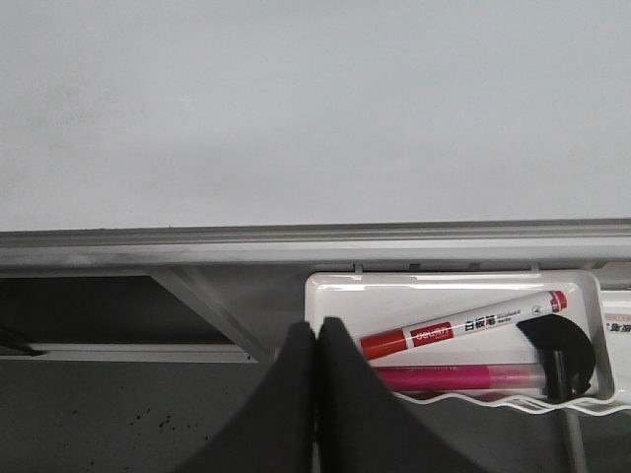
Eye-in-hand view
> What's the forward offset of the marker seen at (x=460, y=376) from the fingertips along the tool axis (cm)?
16.7 cm.
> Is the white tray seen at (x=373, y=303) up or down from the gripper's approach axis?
Down.
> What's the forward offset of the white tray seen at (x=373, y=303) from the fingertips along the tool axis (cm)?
21.4 cm.
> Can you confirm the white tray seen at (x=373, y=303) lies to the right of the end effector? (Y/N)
Y.
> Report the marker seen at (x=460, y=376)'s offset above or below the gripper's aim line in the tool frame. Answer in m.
Down: 0.137 m.
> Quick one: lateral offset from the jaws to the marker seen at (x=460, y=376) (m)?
Right: 0.096 m.
